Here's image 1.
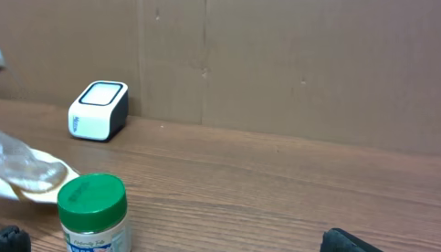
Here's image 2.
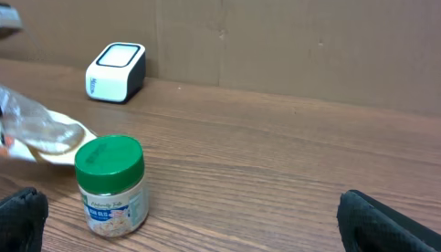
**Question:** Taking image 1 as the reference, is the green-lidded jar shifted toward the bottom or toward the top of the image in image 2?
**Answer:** toward the top

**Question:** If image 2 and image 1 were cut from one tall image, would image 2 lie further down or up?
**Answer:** down

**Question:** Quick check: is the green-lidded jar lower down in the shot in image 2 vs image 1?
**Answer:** no

